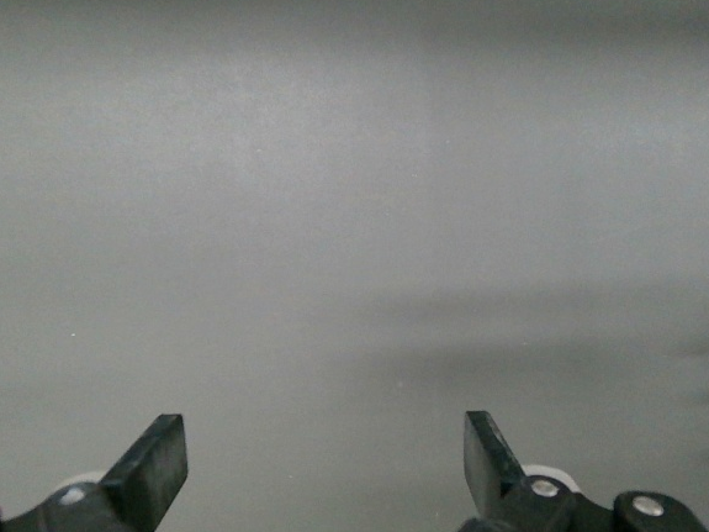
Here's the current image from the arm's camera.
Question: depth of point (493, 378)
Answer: 58.9cm

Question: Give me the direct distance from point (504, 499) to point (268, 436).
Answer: 53.9cm

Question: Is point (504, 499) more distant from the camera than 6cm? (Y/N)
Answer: Y

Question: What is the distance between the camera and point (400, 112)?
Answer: 53.8cm

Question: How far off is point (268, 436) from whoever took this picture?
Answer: 60.0cm

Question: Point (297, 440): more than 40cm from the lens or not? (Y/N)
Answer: Y

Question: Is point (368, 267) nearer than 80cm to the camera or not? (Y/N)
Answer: Y

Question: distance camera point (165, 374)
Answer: 58.7cm

